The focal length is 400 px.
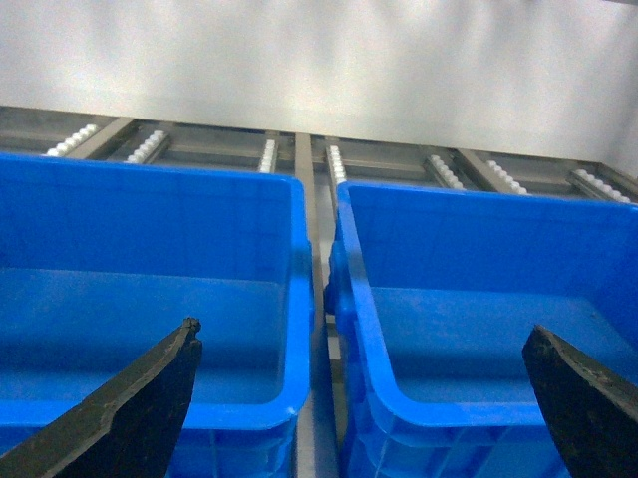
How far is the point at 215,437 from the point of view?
0.731 ft

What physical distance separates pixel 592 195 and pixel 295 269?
3.493 ft

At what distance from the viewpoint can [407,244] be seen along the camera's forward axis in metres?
0.532

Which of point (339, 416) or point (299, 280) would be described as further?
point (339, 416)

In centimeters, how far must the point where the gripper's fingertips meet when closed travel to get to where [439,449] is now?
19.5

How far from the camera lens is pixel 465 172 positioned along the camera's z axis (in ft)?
3.434

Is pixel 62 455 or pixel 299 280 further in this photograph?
pixel 299 280

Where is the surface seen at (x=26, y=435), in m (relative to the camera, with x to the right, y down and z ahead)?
(-0.157, 0.098, 0.209)

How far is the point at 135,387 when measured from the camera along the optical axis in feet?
0.242

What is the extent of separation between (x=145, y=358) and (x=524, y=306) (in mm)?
600

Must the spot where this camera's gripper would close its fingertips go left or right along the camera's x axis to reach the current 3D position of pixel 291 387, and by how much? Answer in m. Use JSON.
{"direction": "left", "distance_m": 0.029}

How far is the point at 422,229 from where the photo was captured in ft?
1.709

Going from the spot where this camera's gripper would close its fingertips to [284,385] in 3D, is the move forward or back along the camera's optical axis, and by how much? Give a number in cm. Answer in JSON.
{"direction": "forward", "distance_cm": 13.2}

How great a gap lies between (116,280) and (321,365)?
0.296 m

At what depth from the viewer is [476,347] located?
51.0cm

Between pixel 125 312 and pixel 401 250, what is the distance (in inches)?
14.02

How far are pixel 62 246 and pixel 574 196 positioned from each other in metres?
1.194

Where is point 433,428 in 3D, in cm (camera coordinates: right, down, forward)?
(6.4, 10.7, 23.8)

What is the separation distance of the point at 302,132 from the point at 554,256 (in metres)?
0.721

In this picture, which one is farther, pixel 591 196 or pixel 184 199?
pixel 591 196

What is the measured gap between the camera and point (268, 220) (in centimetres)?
49.4

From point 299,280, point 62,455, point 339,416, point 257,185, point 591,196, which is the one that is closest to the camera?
point 62,455

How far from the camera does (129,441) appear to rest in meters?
0.071

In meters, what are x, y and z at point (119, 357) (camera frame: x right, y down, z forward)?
(-0.227, 0.119, 0.438)

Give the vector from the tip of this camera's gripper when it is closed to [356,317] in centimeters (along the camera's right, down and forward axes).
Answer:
(1.5, 3.2, 22.2)

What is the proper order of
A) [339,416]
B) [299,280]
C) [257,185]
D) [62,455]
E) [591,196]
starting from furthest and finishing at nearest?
[591,196] → [257,185] → [339,416] → [299,280] → [62,455]

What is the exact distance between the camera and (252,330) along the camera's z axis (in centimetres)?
48.0
